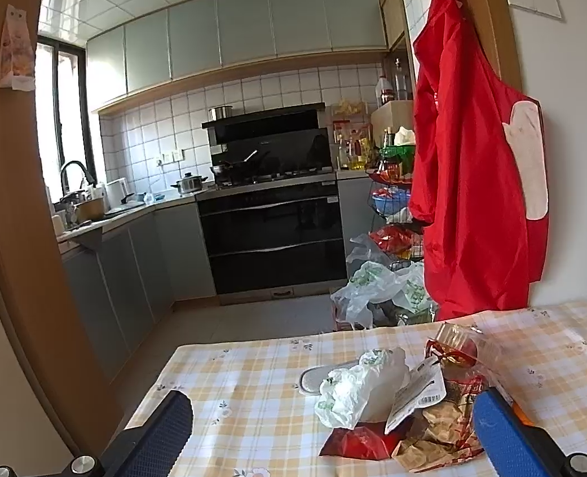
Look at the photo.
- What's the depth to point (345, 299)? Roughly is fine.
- 1.5 metres.
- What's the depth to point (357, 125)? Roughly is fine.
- 2.5 metres.
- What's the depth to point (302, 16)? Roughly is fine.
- 2.1 metres.
